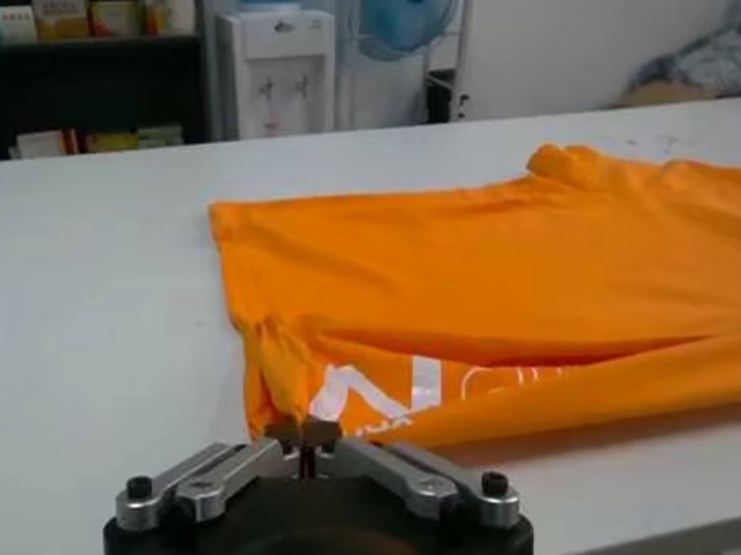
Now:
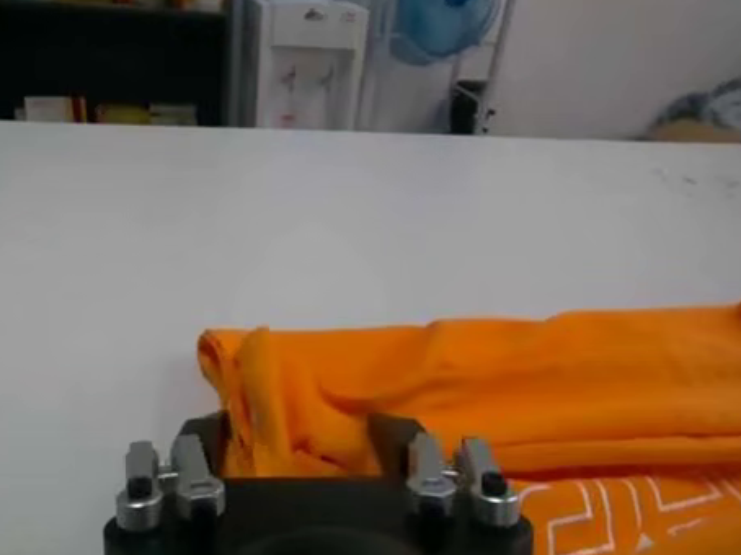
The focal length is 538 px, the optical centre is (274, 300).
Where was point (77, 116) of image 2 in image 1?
[69, 148]
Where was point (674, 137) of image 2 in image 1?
[643, 101]
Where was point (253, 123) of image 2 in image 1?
[237, 135]
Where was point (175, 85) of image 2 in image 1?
[158, 108]
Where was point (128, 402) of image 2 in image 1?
[154, 373]
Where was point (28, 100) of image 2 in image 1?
[20, 138]
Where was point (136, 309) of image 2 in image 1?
[151, 304]
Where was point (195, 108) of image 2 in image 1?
[180, 127]
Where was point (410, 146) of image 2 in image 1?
[379, 140]
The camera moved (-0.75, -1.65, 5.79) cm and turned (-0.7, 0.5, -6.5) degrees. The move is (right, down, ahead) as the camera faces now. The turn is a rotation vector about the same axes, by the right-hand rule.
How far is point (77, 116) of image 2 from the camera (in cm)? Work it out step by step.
In image 1: (69, 148)
Lens distortion: small
With the camera's turn undone = (69, 148) rotated by (0.7, -0.5, 6.5) degrees = (82, 118)
Disparity in x = 82 − 77 = 5 px, too small to triangulate
Depth ≈ 166.2 cm
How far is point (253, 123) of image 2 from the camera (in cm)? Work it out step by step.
In image 1: (237, 135)
Lens distortion: small
With the camera's turn undone = (237, 135) rotated by (0.7, -0.5, 6.5) degrees = (252, 124)
Disparity in x = 252 − 253 = -1 px, too small to triangulate
Depth ≈ 152.4 cm
